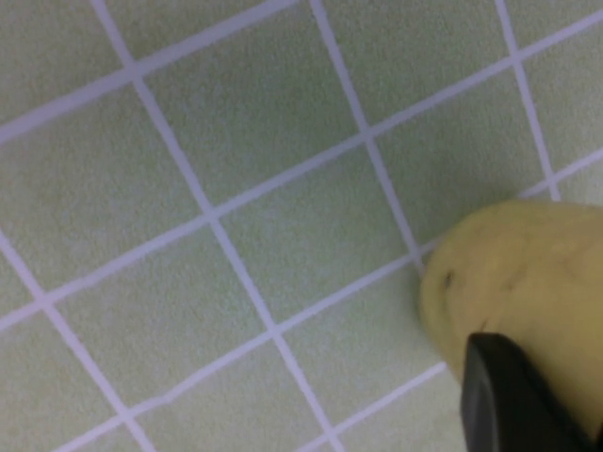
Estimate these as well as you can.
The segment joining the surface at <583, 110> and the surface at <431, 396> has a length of 4.1 inches.
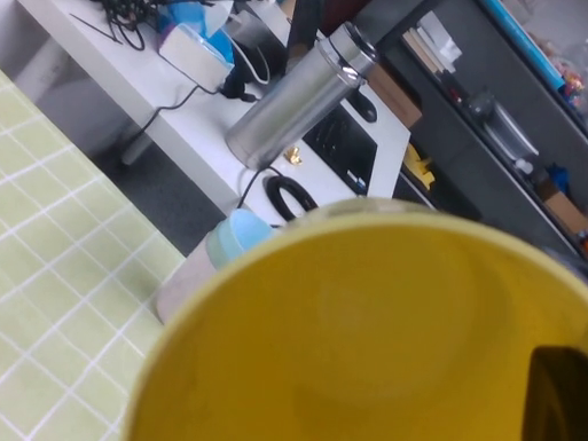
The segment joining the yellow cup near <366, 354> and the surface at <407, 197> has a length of 90.6 inches.
